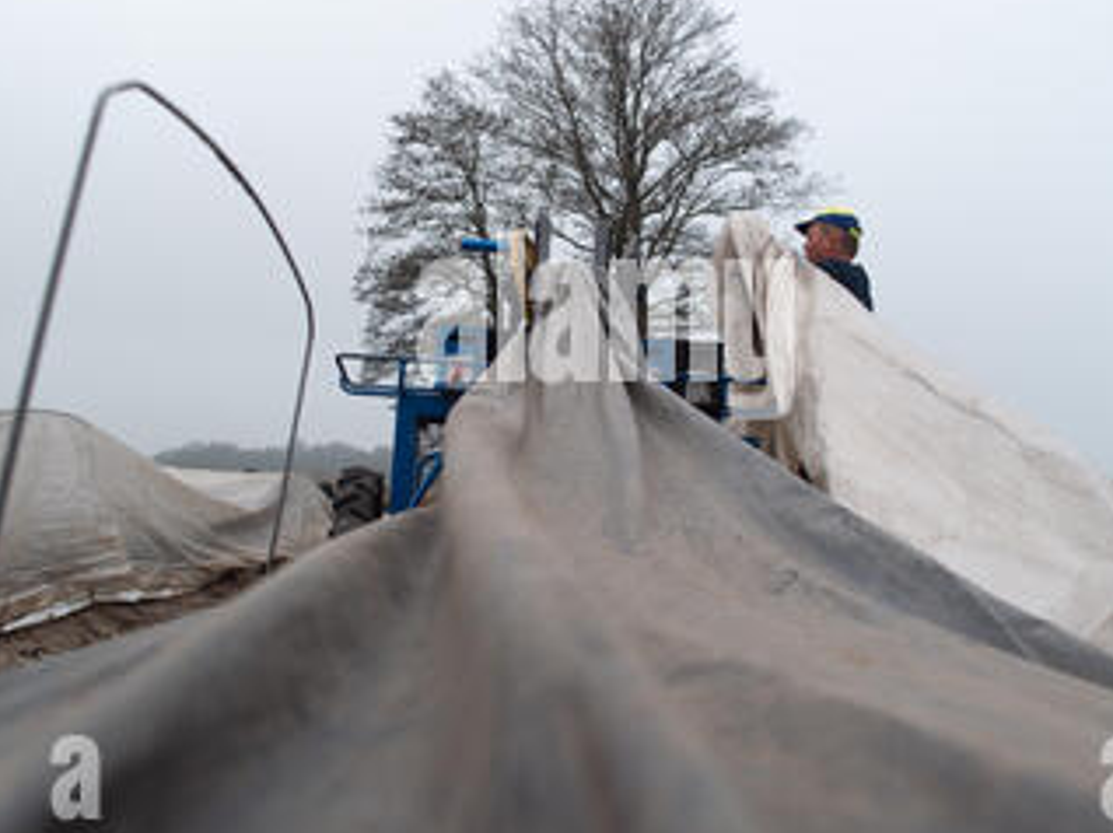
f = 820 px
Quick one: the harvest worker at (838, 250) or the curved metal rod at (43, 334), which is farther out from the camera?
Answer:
the harvest worker
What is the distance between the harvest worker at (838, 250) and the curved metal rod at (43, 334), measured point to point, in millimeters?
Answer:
2955 millimeters
